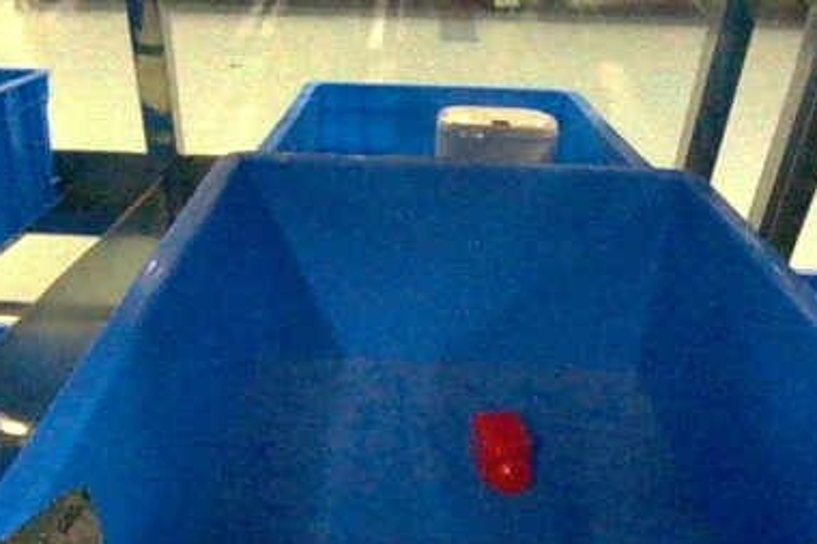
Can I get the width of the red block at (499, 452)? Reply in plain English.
The real-world width of the red block at (499, 452) is close to 3.8 cm.

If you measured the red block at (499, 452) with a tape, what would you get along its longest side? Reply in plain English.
The true length of the red block at (499, 452), not its pixel size, is 5.7 cm.

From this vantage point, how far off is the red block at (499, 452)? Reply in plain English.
The depth of the red block at (499, 452) is 55.7 cm.

